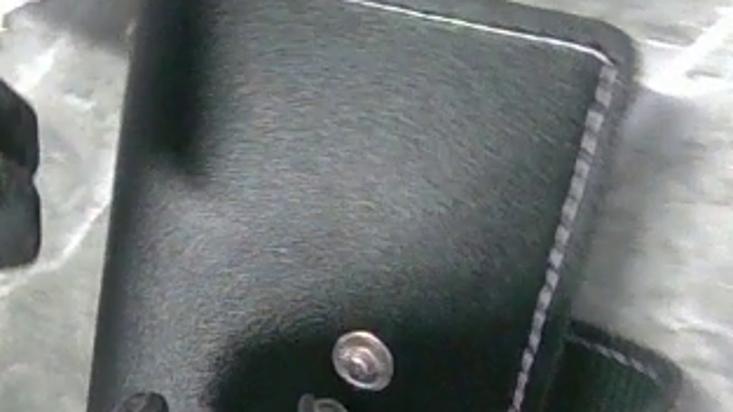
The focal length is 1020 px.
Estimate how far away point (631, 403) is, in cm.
13.9
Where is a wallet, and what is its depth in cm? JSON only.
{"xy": [373, 120], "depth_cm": 14.2}
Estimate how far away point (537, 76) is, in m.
0.132
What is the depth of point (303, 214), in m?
0.149
